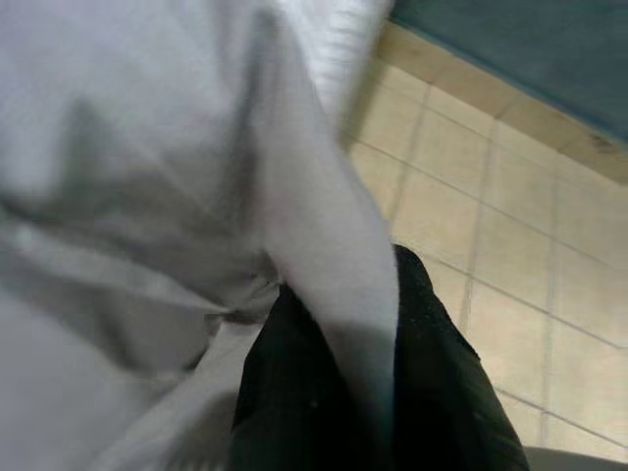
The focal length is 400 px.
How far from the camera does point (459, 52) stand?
0.92 meters

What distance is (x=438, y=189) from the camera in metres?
0.88

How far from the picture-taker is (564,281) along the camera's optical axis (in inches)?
35.40

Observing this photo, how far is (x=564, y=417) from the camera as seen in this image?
30.21 inches

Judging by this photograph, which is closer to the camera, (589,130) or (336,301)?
(336,301)

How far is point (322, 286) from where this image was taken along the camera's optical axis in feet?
0.21

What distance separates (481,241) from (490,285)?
0.317 feet

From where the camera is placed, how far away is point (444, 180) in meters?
0.89

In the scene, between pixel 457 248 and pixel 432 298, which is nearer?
pixel 432 298

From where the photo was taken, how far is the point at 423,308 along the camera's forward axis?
2.41 inches

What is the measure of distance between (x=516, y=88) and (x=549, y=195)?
0.28 metres

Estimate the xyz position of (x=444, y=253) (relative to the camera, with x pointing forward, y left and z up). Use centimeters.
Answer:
(82.2, -26.2, -3.8)

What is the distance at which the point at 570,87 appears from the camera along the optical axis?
0.92 m

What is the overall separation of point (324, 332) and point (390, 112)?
0.92m

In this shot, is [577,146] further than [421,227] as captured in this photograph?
Yes

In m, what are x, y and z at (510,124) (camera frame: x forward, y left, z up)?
(1.038, -0.509, 0.293)

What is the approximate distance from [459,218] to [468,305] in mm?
193

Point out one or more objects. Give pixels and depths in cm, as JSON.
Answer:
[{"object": "duvet", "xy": [324, 254], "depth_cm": 6.5}]
